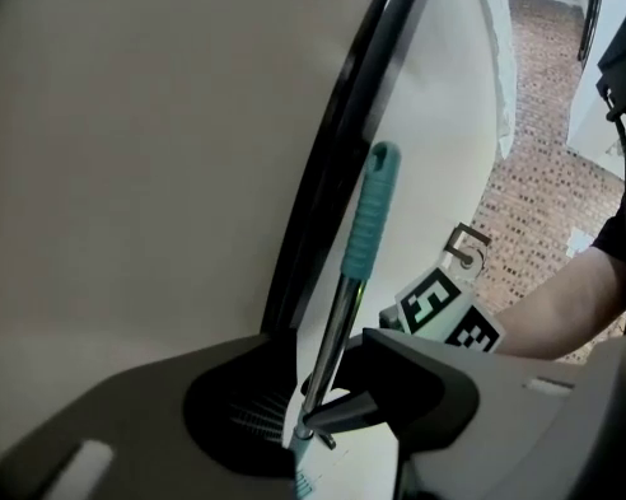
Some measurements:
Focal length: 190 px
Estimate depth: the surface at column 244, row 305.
around 5.3 in
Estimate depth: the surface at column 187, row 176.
around 3.0 in
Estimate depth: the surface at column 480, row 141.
around 12.2 in
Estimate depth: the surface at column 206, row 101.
around 2.5 in
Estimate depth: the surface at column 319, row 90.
around 3.4 in
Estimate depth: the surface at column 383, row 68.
around 3.7 in
